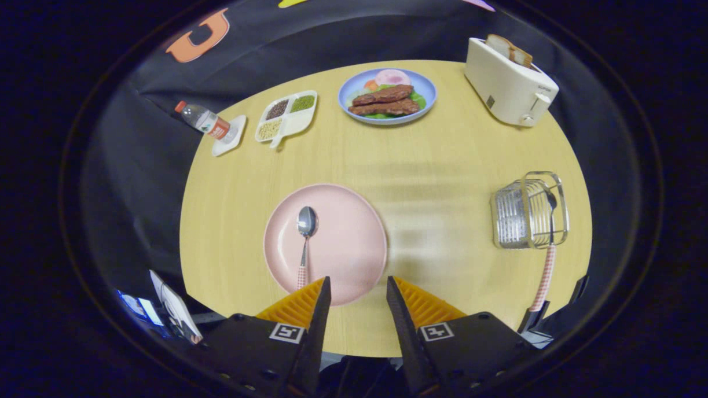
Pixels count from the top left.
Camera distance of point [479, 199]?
Roughly 24.8 centimeters
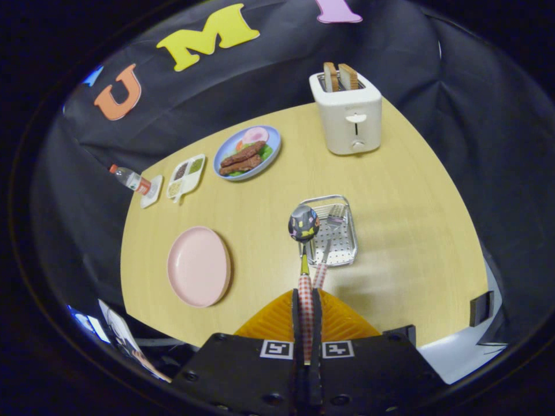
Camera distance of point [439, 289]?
Roughly 19.4 centimeters
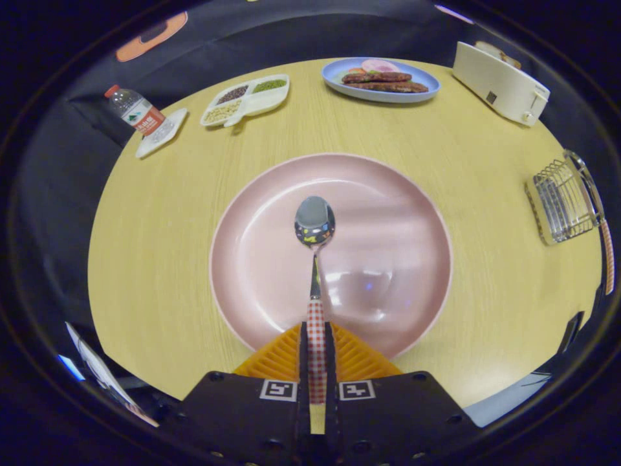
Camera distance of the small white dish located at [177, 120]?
Roughly 30.1 centimeters
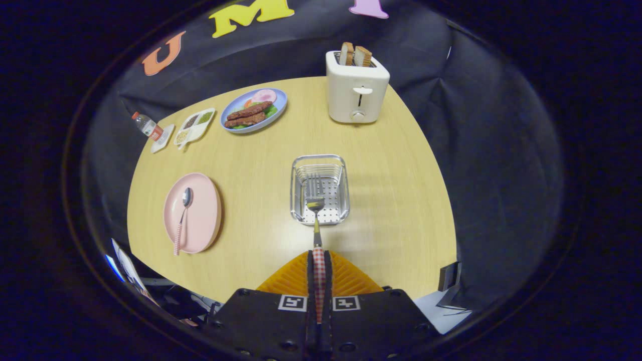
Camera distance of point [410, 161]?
Roughly 33.4 centimeters
